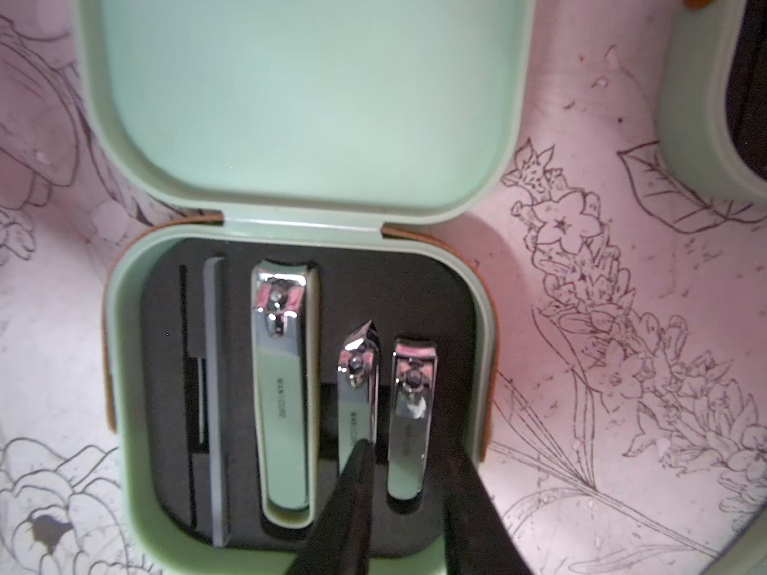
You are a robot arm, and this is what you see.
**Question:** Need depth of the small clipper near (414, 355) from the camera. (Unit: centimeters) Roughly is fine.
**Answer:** Looking through the camera, the small clipper near (414, 355) is about 10 cm away.

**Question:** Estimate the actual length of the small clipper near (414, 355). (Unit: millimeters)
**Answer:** The real-world length of the small clipper near (414, 355) comes to approximately 52 mm.

